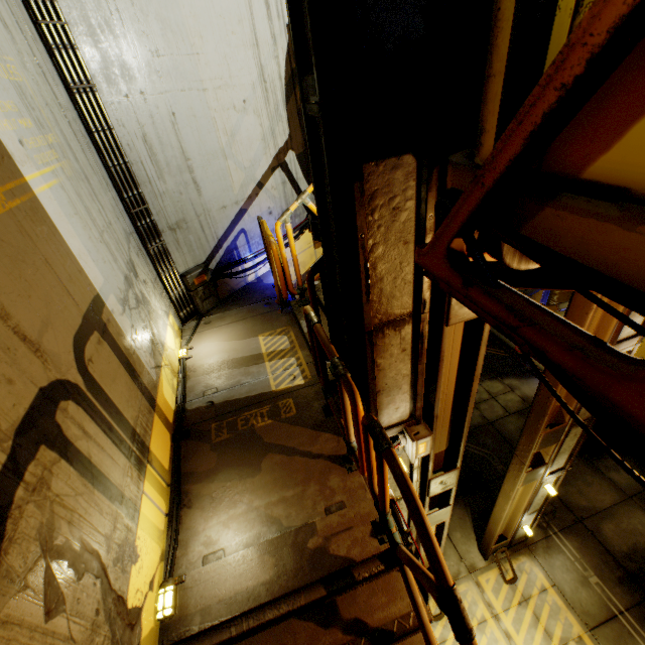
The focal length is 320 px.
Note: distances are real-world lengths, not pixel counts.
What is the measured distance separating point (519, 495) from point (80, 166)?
8.43m

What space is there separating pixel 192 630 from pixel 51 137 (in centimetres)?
441

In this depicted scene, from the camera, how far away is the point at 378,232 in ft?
7.02

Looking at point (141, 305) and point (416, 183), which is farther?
point (141, 305)

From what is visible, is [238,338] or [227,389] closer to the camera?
[227,389]

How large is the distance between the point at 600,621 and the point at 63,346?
10.0 meters

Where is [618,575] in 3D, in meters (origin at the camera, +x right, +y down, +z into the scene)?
(6.21, 5.32, 6.77)

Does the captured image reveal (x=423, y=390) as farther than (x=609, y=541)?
No

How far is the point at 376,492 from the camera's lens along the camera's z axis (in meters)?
2.64

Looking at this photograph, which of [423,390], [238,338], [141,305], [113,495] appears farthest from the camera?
[238,338]

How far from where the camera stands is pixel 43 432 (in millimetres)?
1906

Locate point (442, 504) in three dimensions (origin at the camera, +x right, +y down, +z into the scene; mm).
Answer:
(1899, 2869, 5086)

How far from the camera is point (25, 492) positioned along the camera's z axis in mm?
1670

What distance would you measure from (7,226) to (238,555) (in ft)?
9.84

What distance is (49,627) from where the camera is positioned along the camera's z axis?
1.58 meters

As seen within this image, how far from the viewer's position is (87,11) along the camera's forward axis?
3.74 m

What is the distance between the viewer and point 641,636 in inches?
238

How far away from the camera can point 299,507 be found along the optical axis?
297 cm

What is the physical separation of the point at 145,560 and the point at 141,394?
4.81 ft

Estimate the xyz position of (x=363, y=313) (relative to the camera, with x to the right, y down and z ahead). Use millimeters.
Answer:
(303, -64, 2396)

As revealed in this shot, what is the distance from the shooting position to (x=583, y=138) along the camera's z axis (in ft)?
3.13

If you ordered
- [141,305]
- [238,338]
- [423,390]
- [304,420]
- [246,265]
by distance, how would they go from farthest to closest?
[246,265] → [238,338] → [141,305] → [304,420] → [423,390]

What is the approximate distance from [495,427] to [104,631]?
34.1 feet
